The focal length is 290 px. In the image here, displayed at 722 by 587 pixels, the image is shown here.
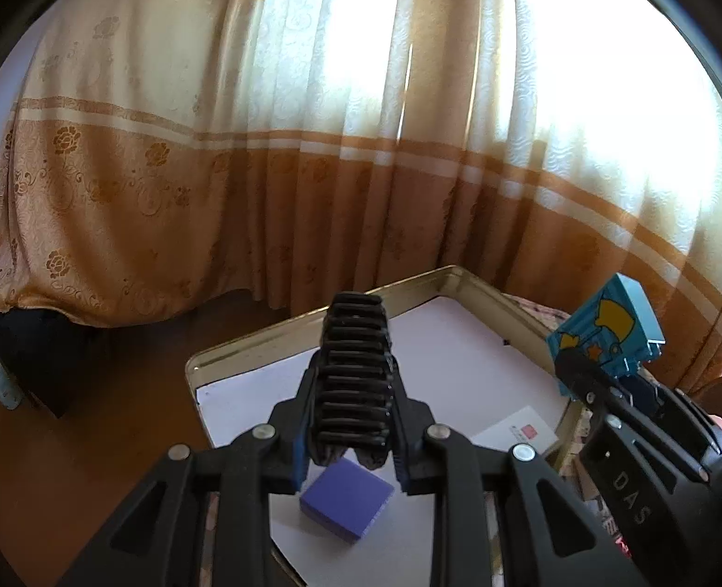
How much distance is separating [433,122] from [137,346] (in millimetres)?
1291

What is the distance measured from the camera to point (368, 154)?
634 mm

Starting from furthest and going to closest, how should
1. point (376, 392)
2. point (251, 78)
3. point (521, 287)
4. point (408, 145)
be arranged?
point (251, 78) > point (408, 145) > point (521, 287) > point (376, 392)

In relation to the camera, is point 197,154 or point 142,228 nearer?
point 142,228

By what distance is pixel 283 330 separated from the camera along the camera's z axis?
0.631 ft

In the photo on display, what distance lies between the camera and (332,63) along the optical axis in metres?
0.579

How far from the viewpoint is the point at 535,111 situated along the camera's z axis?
14.75 inches

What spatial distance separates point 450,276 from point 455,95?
39.2 centimetres

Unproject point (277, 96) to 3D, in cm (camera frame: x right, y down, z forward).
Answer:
(-26.5, -65.0, 74.1)

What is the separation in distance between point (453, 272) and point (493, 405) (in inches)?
6.01

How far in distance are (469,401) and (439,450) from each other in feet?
0.536

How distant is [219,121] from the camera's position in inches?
31.56

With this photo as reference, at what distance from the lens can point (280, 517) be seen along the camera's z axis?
11.7 centimetres

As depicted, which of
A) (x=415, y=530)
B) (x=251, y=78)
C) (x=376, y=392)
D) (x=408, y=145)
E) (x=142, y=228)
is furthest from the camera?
(x=251, y=78)

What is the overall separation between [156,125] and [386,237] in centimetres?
77.2

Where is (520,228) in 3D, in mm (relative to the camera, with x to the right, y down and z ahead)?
(314, -130, 488)

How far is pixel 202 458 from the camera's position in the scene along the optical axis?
2.51 inches

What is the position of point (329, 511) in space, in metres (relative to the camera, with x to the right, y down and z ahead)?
(-0.015, 0.109, 0.111)

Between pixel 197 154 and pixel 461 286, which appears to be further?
pixel 197 154

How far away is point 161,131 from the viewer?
1.979 ft

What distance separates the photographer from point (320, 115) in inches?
26.50

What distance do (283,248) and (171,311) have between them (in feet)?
1.592

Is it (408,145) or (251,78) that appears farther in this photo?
(251,78)
